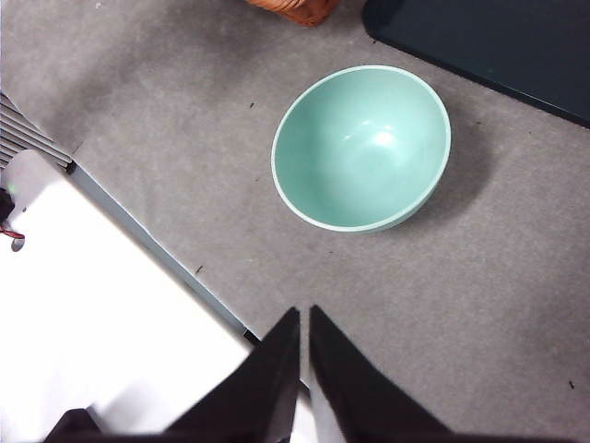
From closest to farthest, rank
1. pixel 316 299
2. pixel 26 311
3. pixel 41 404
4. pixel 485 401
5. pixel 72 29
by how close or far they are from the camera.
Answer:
pixel 485 401, pixel 316 299, pixel 41 404, pixel 26 311, pixel 72 29

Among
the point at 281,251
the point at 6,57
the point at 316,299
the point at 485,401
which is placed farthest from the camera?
the point at 6,57

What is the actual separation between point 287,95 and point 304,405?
25.8cm

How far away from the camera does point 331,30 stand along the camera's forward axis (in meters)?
0.381

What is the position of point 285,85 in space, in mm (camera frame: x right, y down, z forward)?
(-16, -124, 382)

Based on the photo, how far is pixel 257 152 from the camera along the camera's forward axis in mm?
370

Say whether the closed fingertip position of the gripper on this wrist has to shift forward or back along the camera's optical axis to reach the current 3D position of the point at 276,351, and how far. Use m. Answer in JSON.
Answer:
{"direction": "back", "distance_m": 0.030}

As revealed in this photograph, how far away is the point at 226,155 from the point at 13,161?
29.2cm

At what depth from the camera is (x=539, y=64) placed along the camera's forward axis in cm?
29.9

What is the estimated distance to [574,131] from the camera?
282mm

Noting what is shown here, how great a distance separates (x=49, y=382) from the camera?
1.235ft

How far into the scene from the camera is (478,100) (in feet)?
1.025

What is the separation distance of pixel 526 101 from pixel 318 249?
18.4 cm

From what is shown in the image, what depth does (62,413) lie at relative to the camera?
14.22 inches

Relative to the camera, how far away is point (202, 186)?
0.380 m

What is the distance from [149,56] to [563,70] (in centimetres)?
39.7

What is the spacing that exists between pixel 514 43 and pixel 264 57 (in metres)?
0.216

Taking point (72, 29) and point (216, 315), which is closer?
point (216, 315)

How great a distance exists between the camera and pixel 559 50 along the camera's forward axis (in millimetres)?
297

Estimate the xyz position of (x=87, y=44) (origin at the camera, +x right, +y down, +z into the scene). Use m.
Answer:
(-0.262, -0.214, 0.509)

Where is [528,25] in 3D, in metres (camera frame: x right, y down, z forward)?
(0.169, -0.145, 0.311)

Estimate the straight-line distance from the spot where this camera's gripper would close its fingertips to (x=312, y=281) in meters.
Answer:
0.194

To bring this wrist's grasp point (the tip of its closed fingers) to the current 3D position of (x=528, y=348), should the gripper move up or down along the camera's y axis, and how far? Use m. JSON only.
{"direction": "down", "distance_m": 0.048}

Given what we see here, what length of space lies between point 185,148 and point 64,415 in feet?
0.840

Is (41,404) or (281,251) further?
(41,404)

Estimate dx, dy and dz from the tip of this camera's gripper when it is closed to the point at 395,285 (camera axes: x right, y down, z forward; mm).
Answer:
(64, 17, 170)
